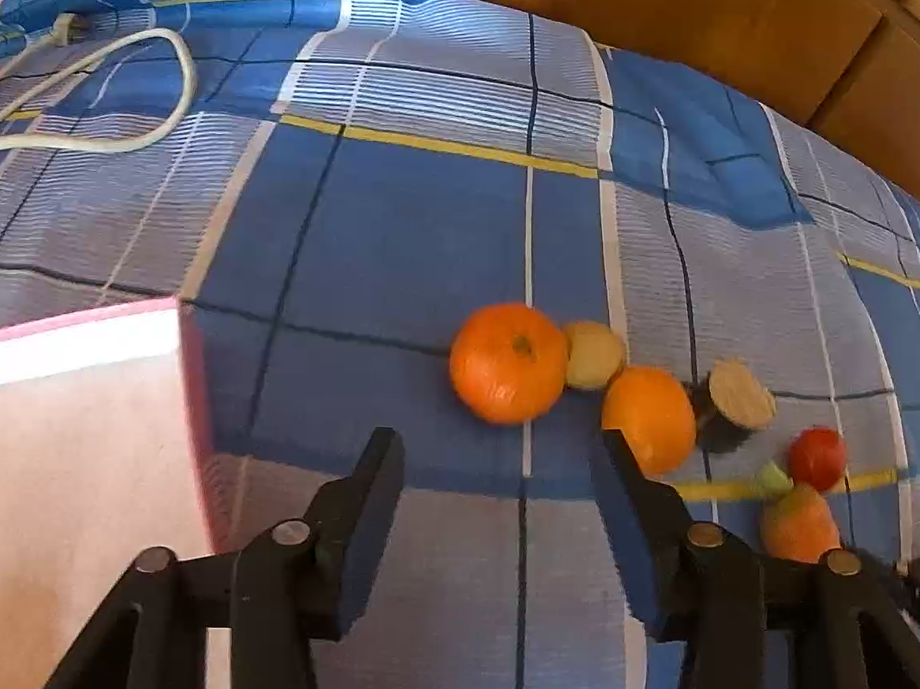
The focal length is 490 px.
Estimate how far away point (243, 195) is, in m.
0.18
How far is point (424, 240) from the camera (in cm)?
19.8
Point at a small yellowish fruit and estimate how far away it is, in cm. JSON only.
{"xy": [593, 355], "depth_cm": 17.0}
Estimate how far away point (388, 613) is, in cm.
12.3
